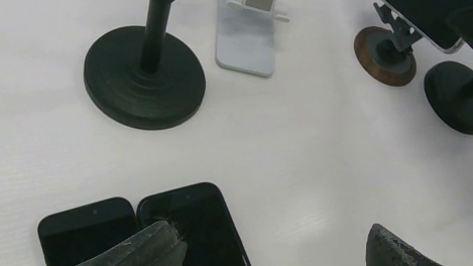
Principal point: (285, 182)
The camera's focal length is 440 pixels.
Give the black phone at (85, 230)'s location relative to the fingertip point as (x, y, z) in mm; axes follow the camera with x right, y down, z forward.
(-151, 21, 190)
